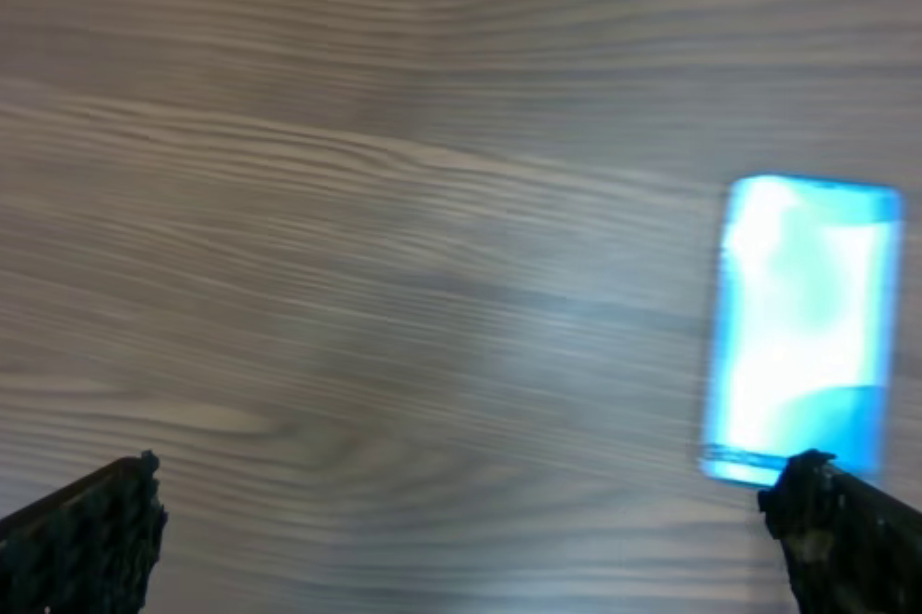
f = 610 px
Right or left: which way to slide the gripper toward the phone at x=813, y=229?
right
remaining TCP advance to the phone, in centimeters?
21.5
